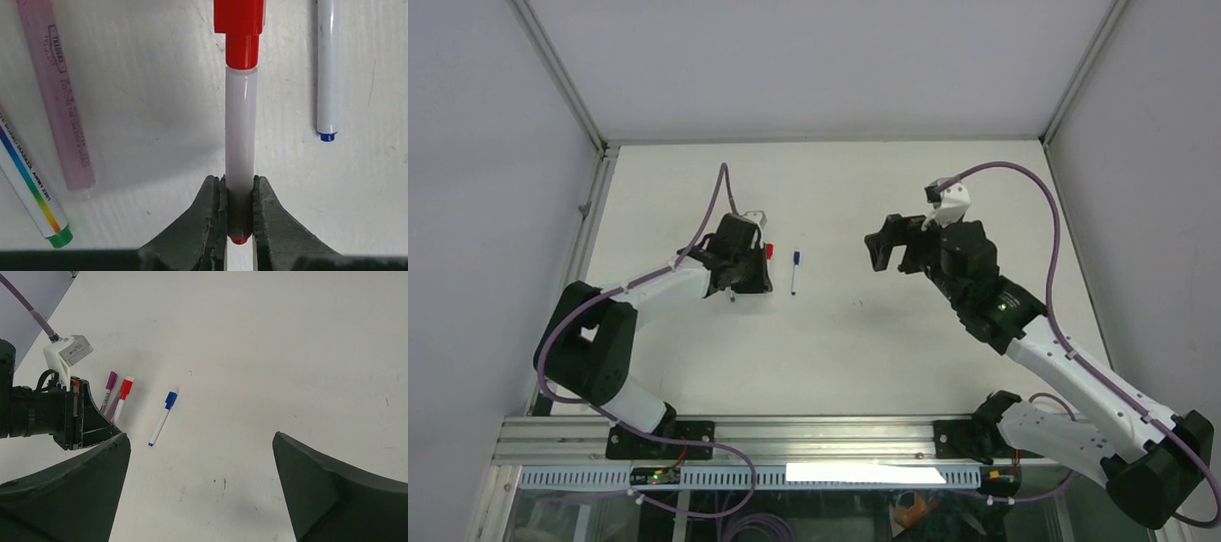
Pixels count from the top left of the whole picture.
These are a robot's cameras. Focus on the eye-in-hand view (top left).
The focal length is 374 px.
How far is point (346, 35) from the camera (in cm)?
17.3
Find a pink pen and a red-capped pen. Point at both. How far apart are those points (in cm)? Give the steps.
Pink pen: at (64, 129), depth ≈ 14.6 cm
Red-capped pen: at (240, 111), depth ≈ 10.6 cm
Difference in the image plane ≈ 7.0 cm
Depth difference = 14.6 - 10.6 = 4.0 cm
Total distance = √(difference in the image plane² + depth difference²) = √(7.0² + 4.0²) = 8.1 cm
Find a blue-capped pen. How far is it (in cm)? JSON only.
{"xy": [325, 51], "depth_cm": 16.7}
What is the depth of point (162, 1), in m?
0.146
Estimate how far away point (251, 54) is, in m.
0.097
